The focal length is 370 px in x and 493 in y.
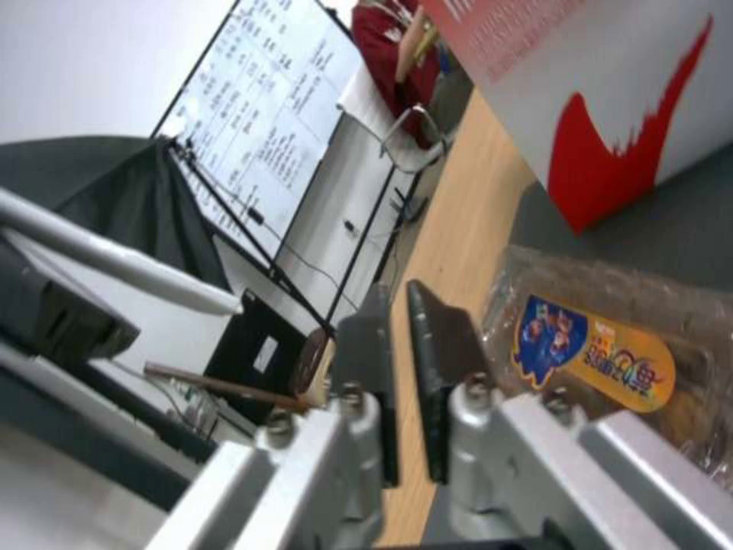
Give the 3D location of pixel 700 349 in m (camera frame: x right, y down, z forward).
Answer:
(0.187, 0.031, 0.205)

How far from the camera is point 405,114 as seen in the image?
5.777 feet

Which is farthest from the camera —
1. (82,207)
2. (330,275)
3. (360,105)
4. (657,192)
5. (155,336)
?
(330,275)

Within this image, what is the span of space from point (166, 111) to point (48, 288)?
204.0cm

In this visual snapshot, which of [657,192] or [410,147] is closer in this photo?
[657,192]

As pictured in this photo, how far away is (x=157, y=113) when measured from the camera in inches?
87.52

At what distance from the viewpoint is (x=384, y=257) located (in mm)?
2971

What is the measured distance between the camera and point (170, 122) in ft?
6.978

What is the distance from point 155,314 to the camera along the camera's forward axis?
7.371 feet

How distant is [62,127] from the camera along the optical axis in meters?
2.023

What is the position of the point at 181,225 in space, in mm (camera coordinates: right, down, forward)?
(-519, -108, 1039)

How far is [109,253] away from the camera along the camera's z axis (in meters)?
0.878

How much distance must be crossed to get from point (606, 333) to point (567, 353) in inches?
1.10

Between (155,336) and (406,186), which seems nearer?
(155,336)

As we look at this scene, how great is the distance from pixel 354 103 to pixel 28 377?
5.382 ft

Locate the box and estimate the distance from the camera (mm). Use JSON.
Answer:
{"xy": [611, 358], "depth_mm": 238}

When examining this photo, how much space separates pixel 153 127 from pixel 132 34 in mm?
424

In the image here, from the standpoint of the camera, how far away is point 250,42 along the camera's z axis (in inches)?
92.95
